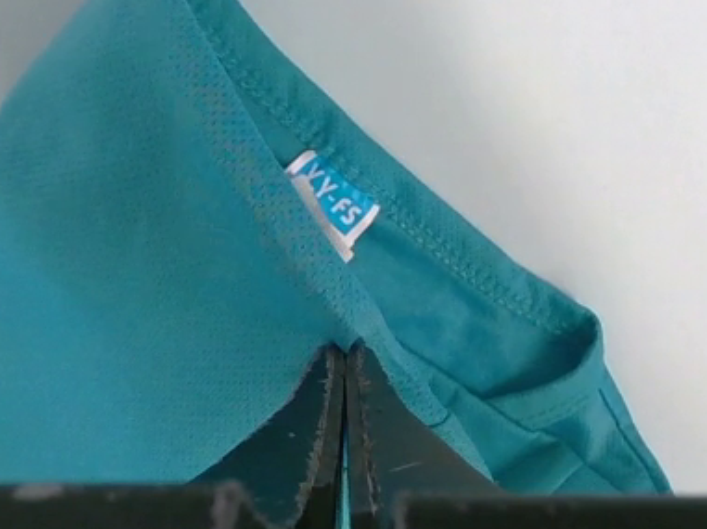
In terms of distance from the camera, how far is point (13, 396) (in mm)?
188

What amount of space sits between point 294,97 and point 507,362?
94mm

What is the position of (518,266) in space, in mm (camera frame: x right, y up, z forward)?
(45, -1, 200)

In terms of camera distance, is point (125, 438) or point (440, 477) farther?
point (125, 438)

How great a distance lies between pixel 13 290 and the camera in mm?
181

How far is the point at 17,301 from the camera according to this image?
0.596 feet

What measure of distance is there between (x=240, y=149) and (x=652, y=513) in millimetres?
146

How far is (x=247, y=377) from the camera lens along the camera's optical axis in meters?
0.185

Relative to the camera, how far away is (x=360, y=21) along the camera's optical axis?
0.600ft

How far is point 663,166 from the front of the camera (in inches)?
8.14

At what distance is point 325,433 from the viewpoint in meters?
0.098

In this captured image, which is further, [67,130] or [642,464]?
[642,464]

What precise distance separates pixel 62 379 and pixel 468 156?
0.402 ft

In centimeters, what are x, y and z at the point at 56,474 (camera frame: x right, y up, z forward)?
(-8.0, -5.6, 19.3)

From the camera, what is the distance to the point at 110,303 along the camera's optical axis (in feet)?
0.600

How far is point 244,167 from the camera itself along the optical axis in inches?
6.68

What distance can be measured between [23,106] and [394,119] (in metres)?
0.091

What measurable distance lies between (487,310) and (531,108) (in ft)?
0.184

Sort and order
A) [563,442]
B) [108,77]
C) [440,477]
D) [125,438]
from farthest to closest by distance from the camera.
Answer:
[563,442], [125,438], [108,77], [440,477]

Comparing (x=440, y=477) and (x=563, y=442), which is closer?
(x=440, y=477)

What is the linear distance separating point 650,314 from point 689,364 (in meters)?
0.024

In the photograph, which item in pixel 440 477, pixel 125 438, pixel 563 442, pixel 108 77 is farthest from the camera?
pixel 563 442

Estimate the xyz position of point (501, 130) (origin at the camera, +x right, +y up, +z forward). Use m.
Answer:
(0.040, 0.036, 0.197)
